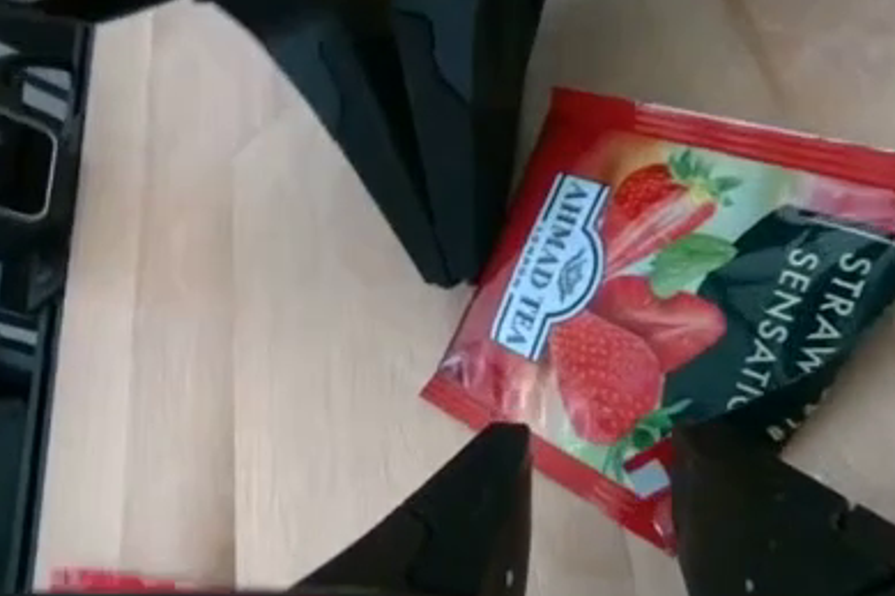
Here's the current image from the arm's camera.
> how far sideways is the white logo from the tool tip
0.5 centimetres to the left.
> Along the approach direction, how far is the white logo past the fingertips?
3.3 centimetres.
